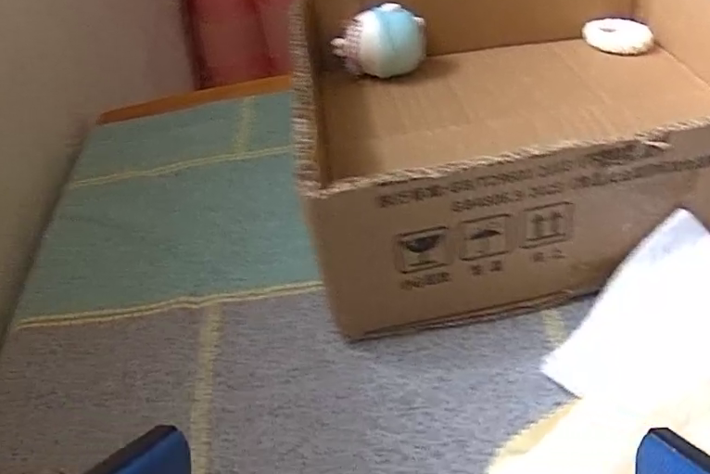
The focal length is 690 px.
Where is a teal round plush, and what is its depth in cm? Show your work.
Pixel: (389, 44)
Edges: (331, 44), (424, 39)
Size in the image = sqrt((424 - 331)^2 + (44 - 39)^2) = 93 px
Physical size: about 6.0 cm
Distance from the camera = focal length * physical size / size in the image = 690 * 6.0 / 93 = 44.5 cm
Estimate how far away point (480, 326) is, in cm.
28.6
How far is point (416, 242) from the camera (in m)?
0.26
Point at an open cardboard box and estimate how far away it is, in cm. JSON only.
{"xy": [607, 213], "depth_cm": 26.4}
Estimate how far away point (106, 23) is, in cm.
52.1
